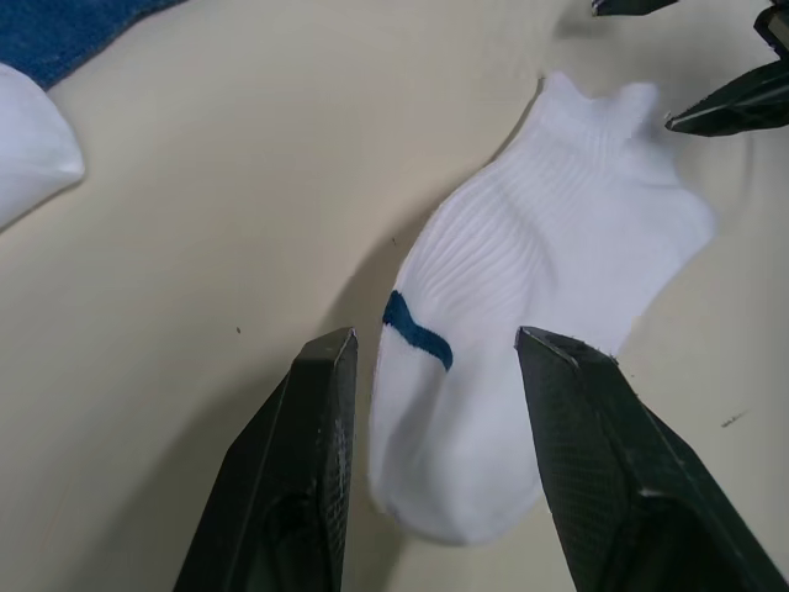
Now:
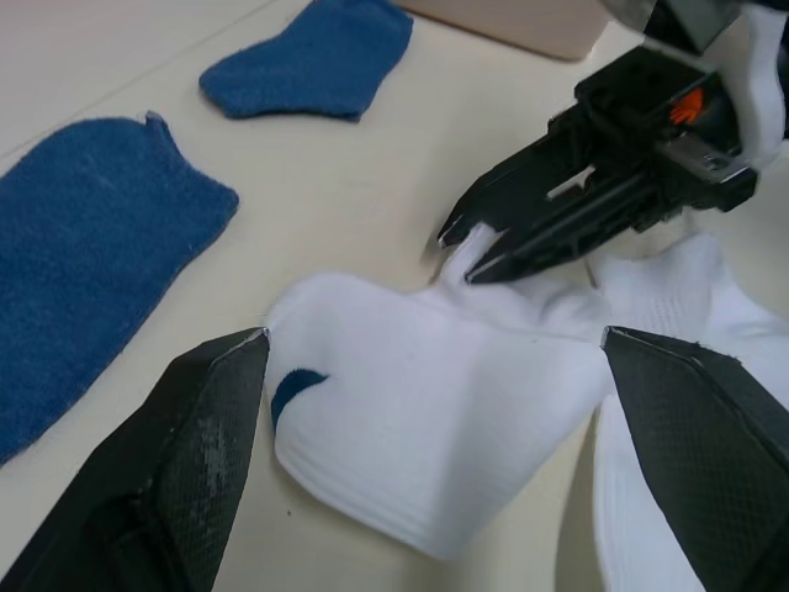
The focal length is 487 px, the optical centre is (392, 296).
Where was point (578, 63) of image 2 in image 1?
out of view
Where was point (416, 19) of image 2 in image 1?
out of view
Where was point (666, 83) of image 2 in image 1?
out of view
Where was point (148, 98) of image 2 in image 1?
out of view
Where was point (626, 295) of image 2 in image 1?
[622, 207]
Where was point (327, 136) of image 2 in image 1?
out of view
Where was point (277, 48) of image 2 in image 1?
out of view
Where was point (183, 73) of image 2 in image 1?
out of view
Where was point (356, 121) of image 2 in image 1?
out of view
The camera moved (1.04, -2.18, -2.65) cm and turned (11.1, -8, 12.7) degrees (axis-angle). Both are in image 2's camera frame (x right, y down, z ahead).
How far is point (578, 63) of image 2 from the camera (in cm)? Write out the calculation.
In image 1: out of view, so can't triangulate
Depth ~ 37.5 cm
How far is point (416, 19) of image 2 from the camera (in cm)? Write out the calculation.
In image 1: out of view, so can't triangulate
Depth ~ 38.0 cm
